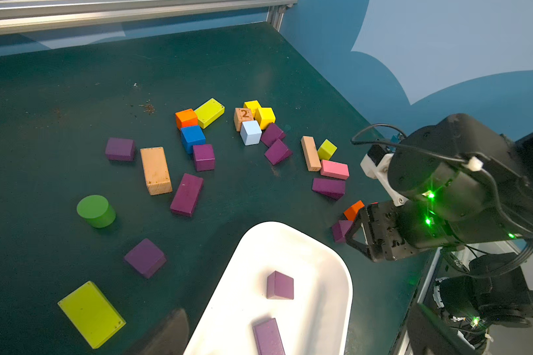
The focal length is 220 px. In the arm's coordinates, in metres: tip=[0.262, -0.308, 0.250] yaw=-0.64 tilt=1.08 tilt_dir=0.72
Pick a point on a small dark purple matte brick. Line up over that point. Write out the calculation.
Small dark purple matte brick: pixel (271, 352)
Spot straight below the gripper: (230, 327)
Error right in the picture: about 0.052 m
Error up in the picture: about -0.024 m
Picture right, in the arm's axes = (cos(yaw), sin(yaw)) = (cos(-0.64), sin(-0.64)) = (0.802, -0.597)
Picture up, in the arm's axes = (-sin(yaw), cos(yaw)) = (0.597, 0.802)
Move = error right * picture right + error up * picture up = 0.052 * (0.802, -0.597) + (-0.024) * (0.597, 0.802) = (0.027, -0.050) m
Target = tip + move = (0.262, -0.308) + (0.027, -0.050) = (0.289, -0.358) m
Distance to move = sqrt(0.027^2 + (-0.050)^2) = 0.057 m
Already lined up (within 0.02 m)? 0.057 >= 0.02, so no
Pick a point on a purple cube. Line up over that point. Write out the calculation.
Purple cube: pixel (146, 257)
Spot straight below the gripper: (230, 327)
Error right in the picture: about -0.108 m
Error up in the picture: about 0.063 m
Picture right, in the arm's axes = (cos(yaw), sin(yaw)) = (cos(-0.64), sin(-0.64)) = (0.802, -0.597)
Picture up, in the arm's axes = (-sin(yaw), cos(yaw)) = (0.597, 0.802)
Move = error right * picture right + error up * picture up = -0.108 * (0.802, -0.597) + 0.063 * (0.597, 0.802) = (-0.049, 0.115) m
Target = tip + move = (0.262, -0.308) + (-0.049, 0.115) = (0.213, -0.193) m
Distance to move = sqrt((-0.049)^2 + 0.115^2) = 0.125 m
Already lined up (within 0.02 m)? 0.125 >= 0.02, so no
